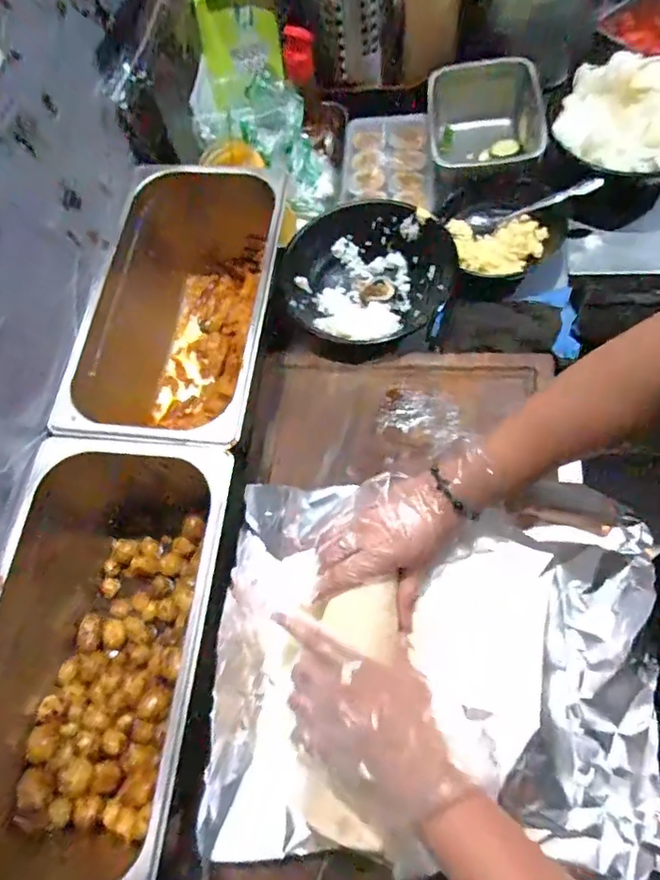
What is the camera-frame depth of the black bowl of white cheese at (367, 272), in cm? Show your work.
Edges: (277, 271), (457, 270)
True span parallel to the image plane ≈ 20.9 cm
Span in the image = √((457 - 277)² + (271 - 270)²) = 180 px
Focal length ≈ 550 px
Distance = focal length × true span / span in the image = 550 × 20.9 / 180 = 63.9 cm
